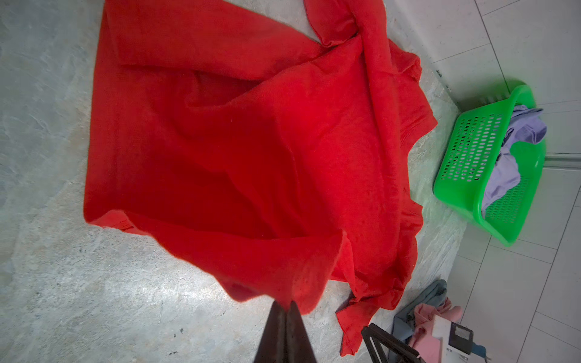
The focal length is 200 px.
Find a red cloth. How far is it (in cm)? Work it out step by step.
Pixel: (313, 132)
Endpoints: (88, 155), (408, 181)
Apparent size = sqrt((408 - 88)**2 + (181 - 155)**2) = 321 px
Real size ~ 46.8 cm
Distance = focal length * real size / apparent size = 200 * 46.8 / 321 = 29.2 cm
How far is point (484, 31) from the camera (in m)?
0.333
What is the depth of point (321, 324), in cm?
36.6
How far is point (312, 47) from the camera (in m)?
0.251
